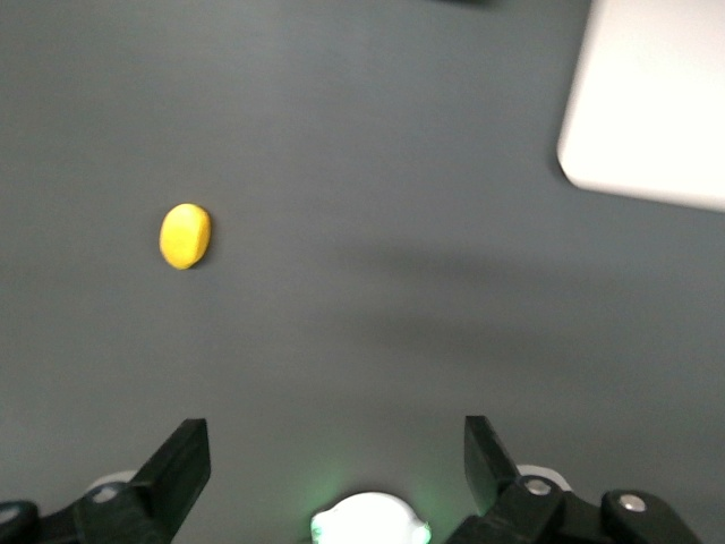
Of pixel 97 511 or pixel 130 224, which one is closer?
pixel 97 511

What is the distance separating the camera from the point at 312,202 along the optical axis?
540mm

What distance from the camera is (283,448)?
651 mm

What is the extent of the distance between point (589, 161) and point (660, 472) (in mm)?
481

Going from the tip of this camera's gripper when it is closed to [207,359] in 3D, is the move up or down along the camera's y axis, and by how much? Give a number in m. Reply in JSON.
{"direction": "down", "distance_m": 0.061}

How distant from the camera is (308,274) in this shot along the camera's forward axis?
0.57 metres

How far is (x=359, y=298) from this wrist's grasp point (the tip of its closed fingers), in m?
0.41

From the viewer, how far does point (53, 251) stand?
0.56 metres

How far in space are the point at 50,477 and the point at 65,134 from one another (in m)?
0.52

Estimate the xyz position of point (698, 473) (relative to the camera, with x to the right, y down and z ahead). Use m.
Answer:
(0.494, 0.290, 0.651)

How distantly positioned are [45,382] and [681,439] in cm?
92.0

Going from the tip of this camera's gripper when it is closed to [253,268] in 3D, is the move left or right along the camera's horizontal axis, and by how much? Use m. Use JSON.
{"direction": "left", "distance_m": 0.133}

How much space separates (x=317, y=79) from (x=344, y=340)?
0.33 metres

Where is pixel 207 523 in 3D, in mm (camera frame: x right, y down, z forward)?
(-253, 393, 700)

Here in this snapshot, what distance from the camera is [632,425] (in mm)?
631

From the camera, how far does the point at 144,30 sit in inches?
19.09

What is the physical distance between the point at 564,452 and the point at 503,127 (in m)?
0.47

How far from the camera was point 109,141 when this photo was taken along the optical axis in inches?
20.44

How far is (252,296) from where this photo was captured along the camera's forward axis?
1.898 feet

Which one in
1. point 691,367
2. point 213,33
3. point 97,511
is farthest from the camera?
point 691,367

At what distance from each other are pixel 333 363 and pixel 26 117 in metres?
0.48

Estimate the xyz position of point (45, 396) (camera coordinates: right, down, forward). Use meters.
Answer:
(-0.462, 0.171, 0.631)

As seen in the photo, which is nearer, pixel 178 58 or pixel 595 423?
pixel 178 58

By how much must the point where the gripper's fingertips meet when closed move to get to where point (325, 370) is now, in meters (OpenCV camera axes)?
(-0.043, 0.075, 0.447)

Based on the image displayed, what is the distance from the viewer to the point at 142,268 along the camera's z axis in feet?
1.86

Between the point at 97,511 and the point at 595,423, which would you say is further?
the point at 595,423

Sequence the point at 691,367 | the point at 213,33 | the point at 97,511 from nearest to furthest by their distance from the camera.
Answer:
the point at 97,511, the point at 213,33, the point at 691,367
